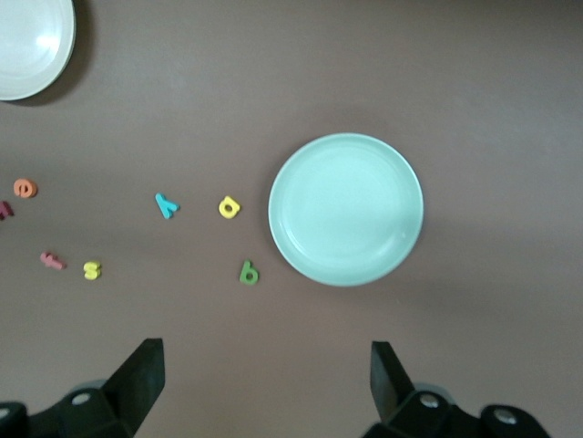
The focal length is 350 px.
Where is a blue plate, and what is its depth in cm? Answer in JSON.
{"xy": [347, 196], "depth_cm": 46.8}
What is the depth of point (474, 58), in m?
0.434
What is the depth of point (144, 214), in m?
0.491
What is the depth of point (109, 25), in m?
0.441
